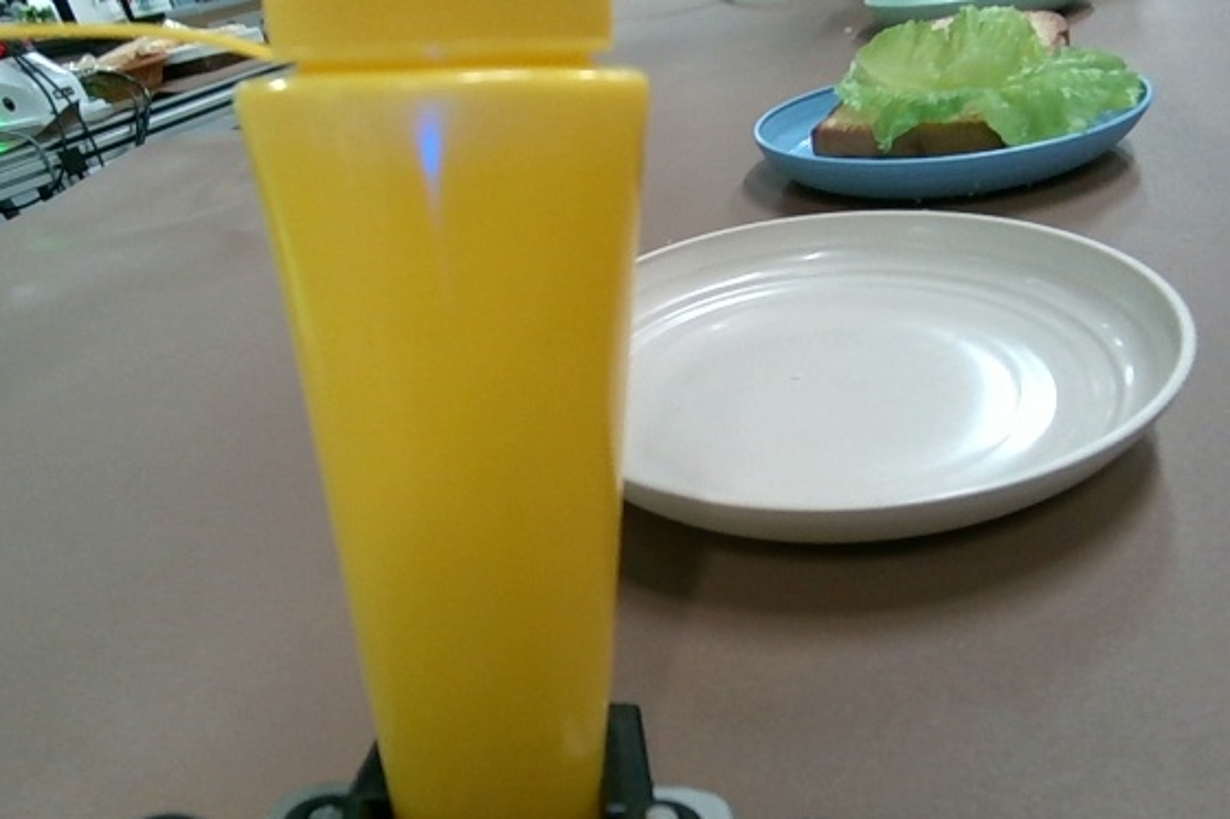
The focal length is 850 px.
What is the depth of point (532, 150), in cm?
7.1
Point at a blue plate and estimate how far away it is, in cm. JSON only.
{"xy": [1026, 167], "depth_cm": 38.3}
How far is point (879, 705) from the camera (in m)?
0.18
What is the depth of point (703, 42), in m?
0.91
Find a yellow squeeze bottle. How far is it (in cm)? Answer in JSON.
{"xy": [446, 150], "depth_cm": 6.9}
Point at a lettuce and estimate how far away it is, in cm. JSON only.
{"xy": [982, 66], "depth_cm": 44.0}
